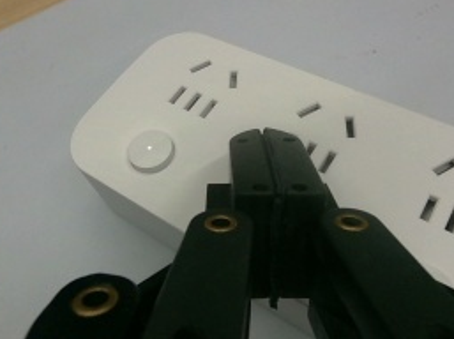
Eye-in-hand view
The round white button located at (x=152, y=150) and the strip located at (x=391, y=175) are 7 cm apart.
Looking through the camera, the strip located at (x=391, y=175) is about 11 cm away.
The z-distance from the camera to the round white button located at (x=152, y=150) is 12 cm.
